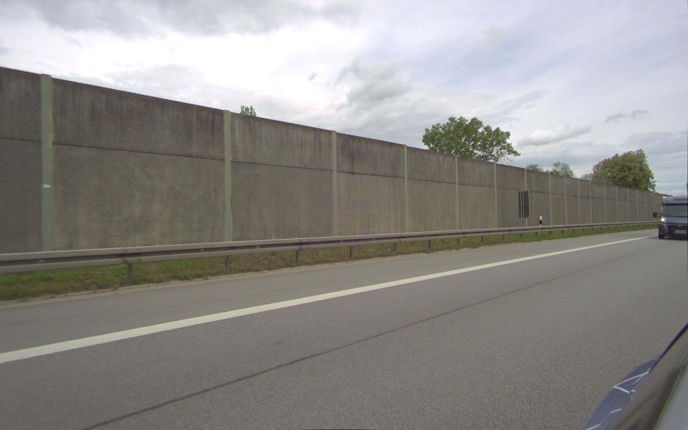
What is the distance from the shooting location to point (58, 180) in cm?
776

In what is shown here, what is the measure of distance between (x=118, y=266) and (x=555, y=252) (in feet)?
44.7

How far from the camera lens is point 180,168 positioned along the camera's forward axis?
939cm

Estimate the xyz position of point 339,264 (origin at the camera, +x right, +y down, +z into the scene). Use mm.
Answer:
(-8, 1417, 9697)

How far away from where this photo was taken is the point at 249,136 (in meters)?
10.7

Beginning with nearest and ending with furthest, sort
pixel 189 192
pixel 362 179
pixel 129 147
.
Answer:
1. pixel 129 147
2. pixel 189 192
3. pixel 362 179

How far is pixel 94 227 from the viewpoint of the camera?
26.8ft

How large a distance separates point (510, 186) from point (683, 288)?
596 inches

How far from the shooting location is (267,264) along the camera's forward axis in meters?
9.03

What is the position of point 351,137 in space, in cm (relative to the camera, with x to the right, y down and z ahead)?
(45, -266, 1340)

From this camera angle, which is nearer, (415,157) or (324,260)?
(324,260)

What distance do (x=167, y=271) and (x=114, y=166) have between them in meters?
2.94

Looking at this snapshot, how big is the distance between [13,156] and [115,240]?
2492 millimetres

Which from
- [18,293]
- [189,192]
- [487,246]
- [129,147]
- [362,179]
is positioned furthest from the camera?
[487,246]

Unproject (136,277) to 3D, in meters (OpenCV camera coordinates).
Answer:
(-4.04, 1.27, 7.09)

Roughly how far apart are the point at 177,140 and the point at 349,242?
5385 millimetres

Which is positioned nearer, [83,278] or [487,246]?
[83,278]

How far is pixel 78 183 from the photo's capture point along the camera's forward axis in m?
7.98

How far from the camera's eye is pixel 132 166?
8.68 metres

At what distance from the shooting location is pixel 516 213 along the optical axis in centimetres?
2188

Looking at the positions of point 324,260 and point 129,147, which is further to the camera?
point 324,260

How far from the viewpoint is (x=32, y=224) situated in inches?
294

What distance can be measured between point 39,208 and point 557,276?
451 inches
